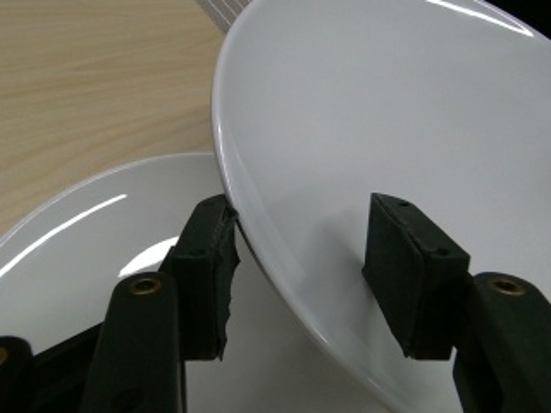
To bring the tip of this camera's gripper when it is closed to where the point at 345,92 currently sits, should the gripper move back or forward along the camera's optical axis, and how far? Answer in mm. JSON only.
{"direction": "forward", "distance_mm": 24}

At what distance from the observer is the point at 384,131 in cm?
13.9

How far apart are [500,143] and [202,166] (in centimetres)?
13.8

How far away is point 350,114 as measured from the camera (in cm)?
13.3

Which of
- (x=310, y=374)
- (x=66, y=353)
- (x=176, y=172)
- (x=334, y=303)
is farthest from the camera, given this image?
(x=176, y=172)

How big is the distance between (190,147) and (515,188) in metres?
0.168

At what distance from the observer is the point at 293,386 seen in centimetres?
15.9

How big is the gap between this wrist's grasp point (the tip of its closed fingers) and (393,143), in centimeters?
5.2

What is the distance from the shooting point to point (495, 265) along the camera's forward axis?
0.123 meters

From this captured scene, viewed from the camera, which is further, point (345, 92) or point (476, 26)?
point (476, 26)

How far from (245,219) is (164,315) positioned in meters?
0.034

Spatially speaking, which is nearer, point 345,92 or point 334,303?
point 334,303

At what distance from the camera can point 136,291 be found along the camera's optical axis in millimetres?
66

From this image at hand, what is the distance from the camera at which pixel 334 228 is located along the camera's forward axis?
0.101m

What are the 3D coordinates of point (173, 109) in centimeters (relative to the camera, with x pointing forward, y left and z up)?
(23.8, 6.6, 6.2)

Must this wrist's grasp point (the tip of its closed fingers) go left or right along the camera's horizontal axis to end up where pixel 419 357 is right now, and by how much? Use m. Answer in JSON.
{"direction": "right", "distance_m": 0.020}

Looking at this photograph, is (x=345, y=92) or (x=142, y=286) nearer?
(x=142, y=286)

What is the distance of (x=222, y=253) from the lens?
78 millimetres

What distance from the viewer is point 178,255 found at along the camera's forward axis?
0.070 meters

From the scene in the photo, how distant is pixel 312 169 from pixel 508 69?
137 millimetres

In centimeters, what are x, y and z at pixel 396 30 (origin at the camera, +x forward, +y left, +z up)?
(16.8, -5.5, 8.0)

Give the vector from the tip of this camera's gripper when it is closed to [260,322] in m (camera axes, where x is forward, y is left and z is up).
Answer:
(0.058, 0.015, -0.046)

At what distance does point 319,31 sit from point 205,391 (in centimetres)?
14.9

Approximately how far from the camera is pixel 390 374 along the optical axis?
0.081 meters

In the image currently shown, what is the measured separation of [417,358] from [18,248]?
0.481ft

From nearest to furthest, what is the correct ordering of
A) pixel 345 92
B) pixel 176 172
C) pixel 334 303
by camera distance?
1. pixel 334 303
2. pixel 345 92
3. pixel 176 172

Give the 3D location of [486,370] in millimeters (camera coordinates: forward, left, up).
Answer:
(63, -35, -28)
